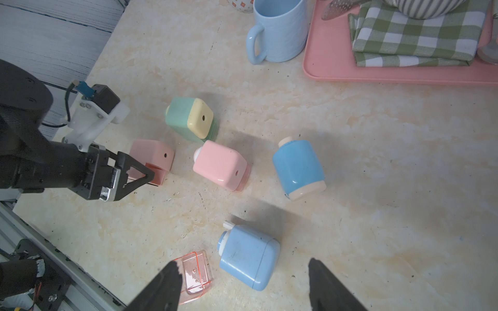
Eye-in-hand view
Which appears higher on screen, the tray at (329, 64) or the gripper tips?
The tray at (329, 64) is higher in the 2D image.
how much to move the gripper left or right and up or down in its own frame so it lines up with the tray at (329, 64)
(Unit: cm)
Shift 15.5 cm right and 10.1 cm up.
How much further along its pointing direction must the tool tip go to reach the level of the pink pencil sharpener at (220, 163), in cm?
16.6 cm in the pointing direction.
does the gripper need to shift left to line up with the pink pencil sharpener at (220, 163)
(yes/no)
Yes.
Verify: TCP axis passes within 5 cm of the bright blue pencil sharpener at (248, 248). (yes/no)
No.
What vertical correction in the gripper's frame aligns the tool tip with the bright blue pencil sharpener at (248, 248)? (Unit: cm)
Move the gripper 9.4 cm down.
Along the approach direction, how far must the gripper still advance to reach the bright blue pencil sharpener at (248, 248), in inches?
Estimated 3.4 in.
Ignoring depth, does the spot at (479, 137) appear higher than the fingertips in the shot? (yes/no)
Yes.
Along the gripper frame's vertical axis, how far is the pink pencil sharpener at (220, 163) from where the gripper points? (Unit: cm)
It's 2.4 cm down in the gripper's frame.
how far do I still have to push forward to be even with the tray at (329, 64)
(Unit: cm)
31.1 cm from the fingertips.
